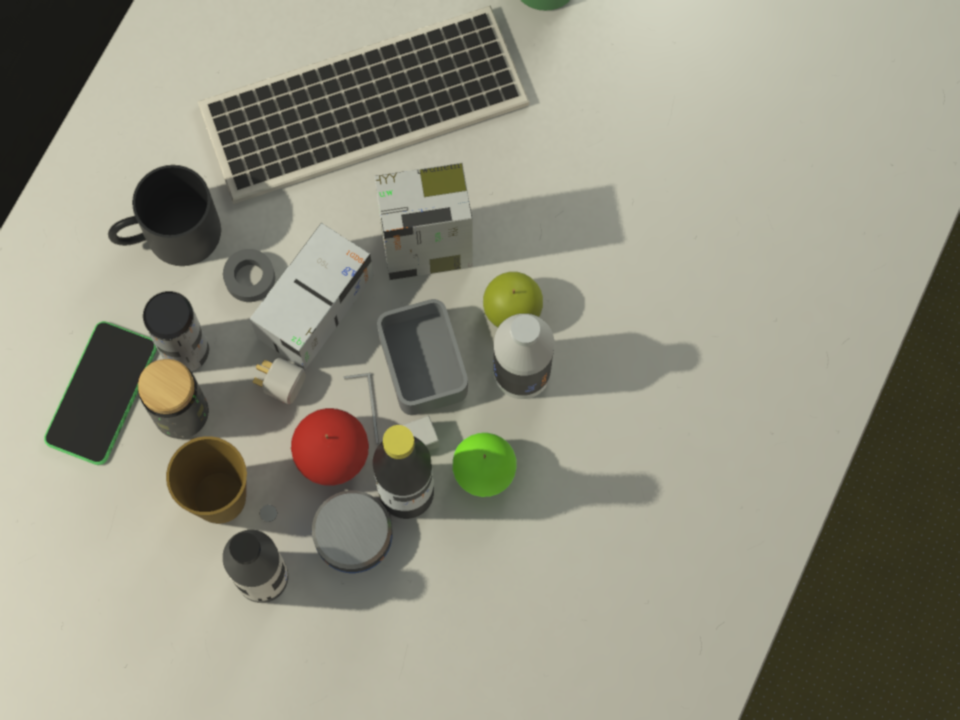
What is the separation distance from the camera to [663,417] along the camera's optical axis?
2121mm

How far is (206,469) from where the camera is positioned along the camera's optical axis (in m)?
2.081

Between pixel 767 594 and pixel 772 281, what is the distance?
354mm

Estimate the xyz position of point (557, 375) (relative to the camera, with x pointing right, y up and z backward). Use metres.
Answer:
(0.086, -0.017, -2.135)

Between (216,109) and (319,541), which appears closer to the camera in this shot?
(319,541)

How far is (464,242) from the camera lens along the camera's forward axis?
2.087 meters

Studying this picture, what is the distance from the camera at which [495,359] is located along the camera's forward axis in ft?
6.742

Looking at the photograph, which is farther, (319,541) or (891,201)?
(891,201)

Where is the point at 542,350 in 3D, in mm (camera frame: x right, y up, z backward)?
(65, 10, -2012)

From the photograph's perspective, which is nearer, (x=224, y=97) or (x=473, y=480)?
(x=473, y=480)

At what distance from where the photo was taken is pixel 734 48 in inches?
88.48

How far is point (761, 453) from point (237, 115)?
0.704m

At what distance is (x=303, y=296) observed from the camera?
2.082m

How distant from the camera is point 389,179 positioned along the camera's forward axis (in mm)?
2032

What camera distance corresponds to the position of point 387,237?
203.3cm

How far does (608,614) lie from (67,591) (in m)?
0.579

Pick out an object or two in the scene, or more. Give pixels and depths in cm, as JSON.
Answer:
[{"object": "box", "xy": [312, 296], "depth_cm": 208.2}, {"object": "phone", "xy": [100, 393], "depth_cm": 211.9}]

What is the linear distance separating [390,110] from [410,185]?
0.673 ft
